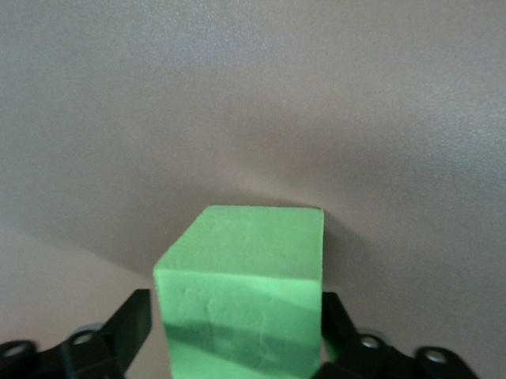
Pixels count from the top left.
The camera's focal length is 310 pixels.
How much should the claw move across and up or down to aim at the green block?
Answer:
Right 0.7 cm, up 3.4 cm.
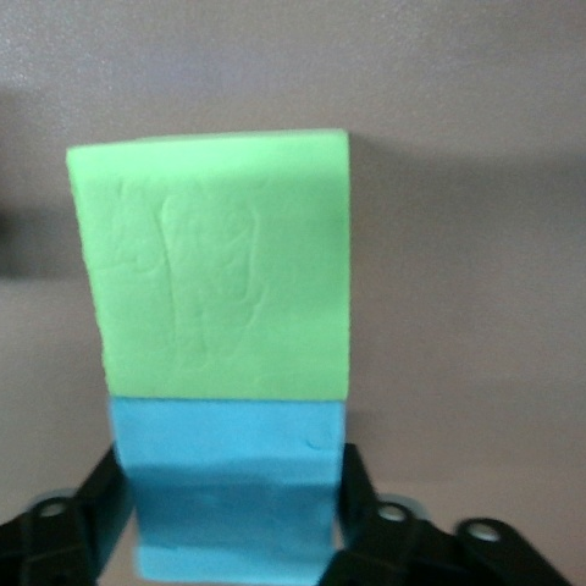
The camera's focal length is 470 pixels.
How much should the claw move across and up or down to aim at the green block at (213, 263)?
Answer:
Left 0.1 cm, up 7.5 cm.
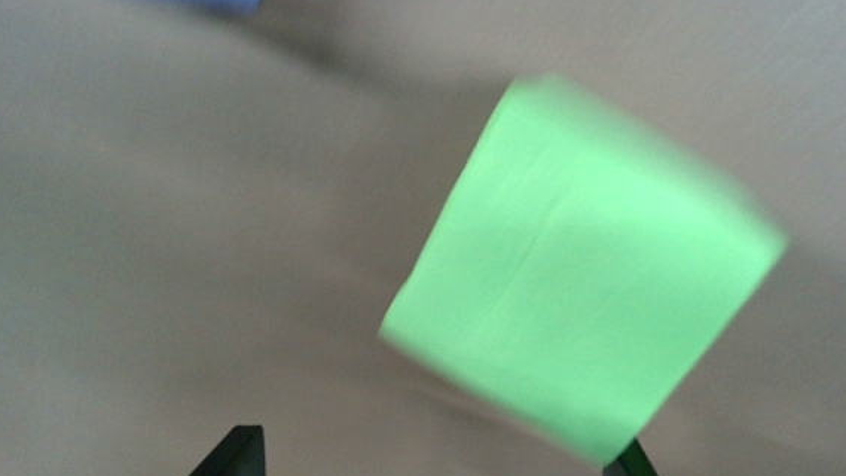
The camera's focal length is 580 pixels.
How much should the claw move across and up or down to aim at the green block?
Answer:
Right 3.3 cm, up 5.9 cm.
